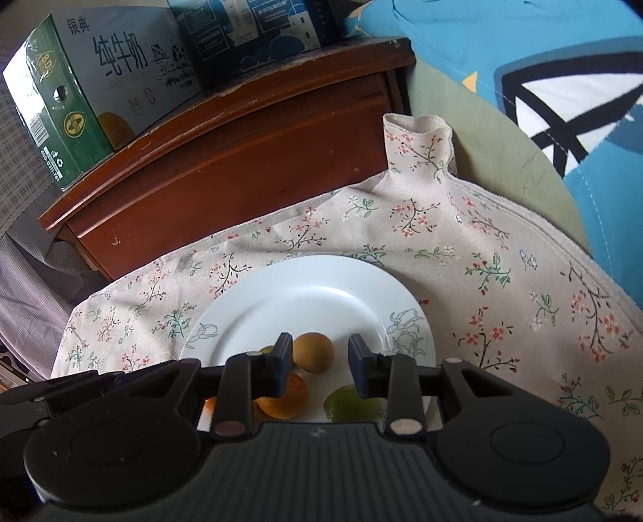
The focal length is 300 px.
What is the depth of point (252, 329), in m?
0.247
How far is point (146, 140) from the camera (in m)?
0.237
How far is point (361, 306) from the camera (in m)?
0.228
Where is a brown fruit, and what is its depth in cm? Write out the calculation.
Pixel: (313, 352)
Edge pixels: (313, 332), (313, 372)
Size in the image = 372 - 332 = 40 px
Physical size ~ 2.7 cm
Depth = focal length * physical size / size in the image = 300 * 2.7 / 40 = 20.2 cm
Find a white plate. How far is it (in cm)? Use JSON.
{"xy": [336, 296], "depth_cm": 24.3}
